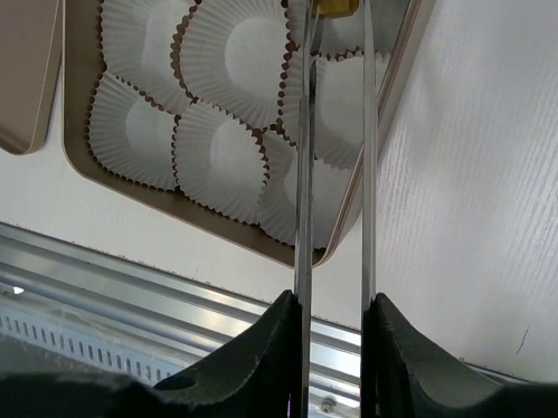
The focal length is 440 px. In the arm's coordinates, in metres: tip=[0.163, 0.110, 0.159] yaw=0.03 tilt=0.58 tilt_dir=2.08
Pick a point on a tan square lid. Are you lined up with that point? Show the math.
Tan square lid: at (21, 20)
Going straight down, the gripper lands at: (405, 193)
Error right in the picture ~ -0.279 m
Error up in the picture ~ 0.107 m
Picture right, in the arm's axes = (cos(yaw), sin(yaw)) = (cos(0.03), sin(0.03)) = (1.000, 0.030)
Picture up, in the arm's axes = (-sin(yaw), cos(yaw)) = (-0.030, 1.000)
Move = error right * picture right + error up * picture up = -0.279 * (1.000, 0.030) + 0.107 * (-0.030, 1.000) = (-0.282, 0.099) m
New position = tip + move = (0.163, 0.110) + (-0.282, 0.099) = (-0.119, 0.209) m
Distance to move = sqrt((-0.282)**2 + 0.099**2) = 0.299 m
Lined up (within 0.02 m)? 0.299 >= 0.02, so no
